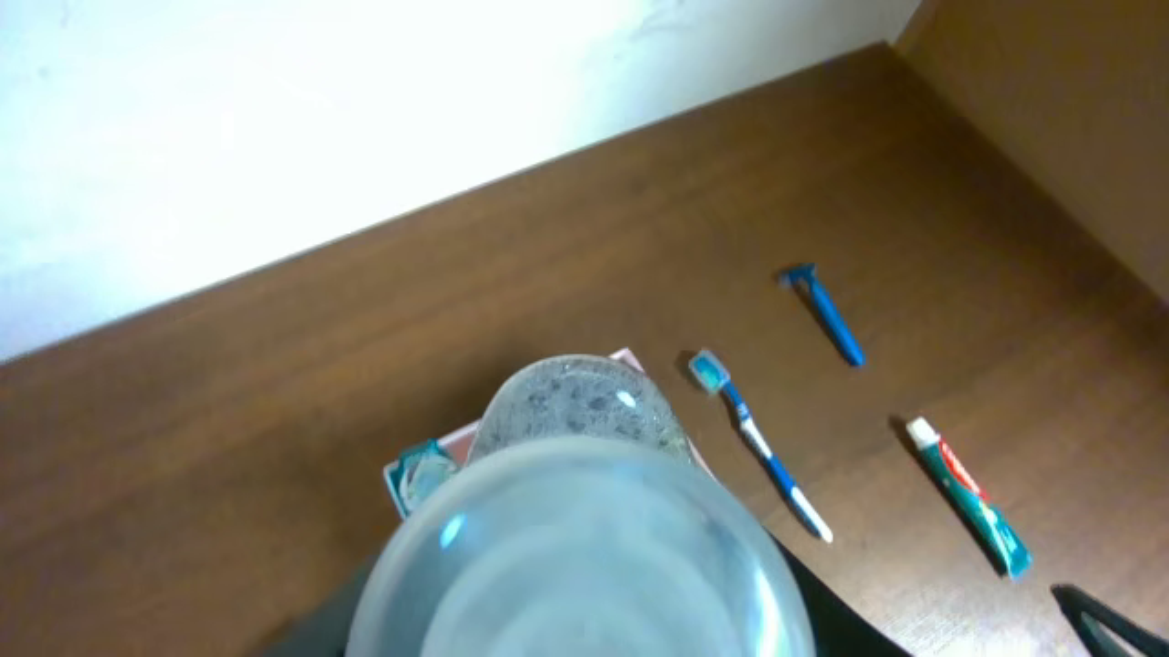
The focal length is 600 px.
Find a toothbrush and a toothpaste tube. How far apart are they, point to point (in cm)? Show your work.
Toothbrush: pixel (707, 371), depth ~ 53.8 cm
Toothpaste tube: pixel (1005, 546), depth ~ 49.8 cm
Gap across the image ~ 28.7 cm
Depth gap = 53.8 - 49.8 = 4.0 cm
Total distance = sqrt(gap across the image**2 + depth gap**2) = sqrt(28.7**2 + 4.0**2) = 29.0 cm
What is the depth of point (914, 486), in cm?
52.7
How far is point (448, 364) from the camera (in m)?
0.520
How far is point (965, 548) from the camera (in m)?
0.507
